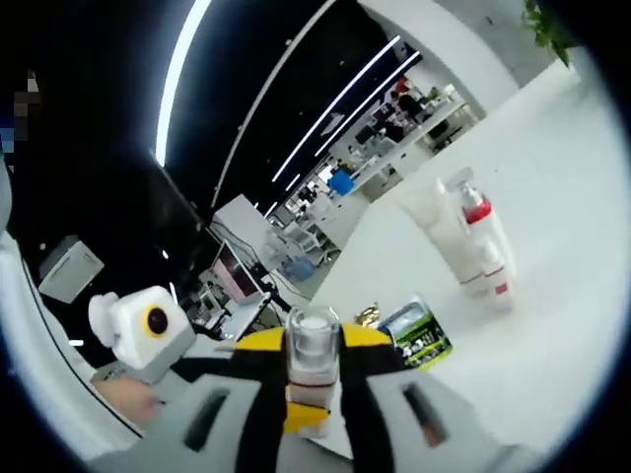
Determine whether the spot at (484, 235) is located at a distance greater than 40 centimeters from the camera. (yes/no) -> no
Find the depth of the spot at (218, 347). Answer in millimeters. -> That's 151 millimeters.
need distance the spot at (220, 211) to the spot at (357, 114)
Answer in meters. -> Just about 4.510 meters.
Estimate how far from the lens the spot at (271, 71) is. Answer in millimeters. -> It's 2095 millimeters away.
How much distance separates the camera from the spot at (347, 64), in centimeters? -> It's 292.0 centimeters away.
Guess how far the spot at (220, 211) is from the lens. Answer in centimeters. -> Roughly 461.3 centimeters.
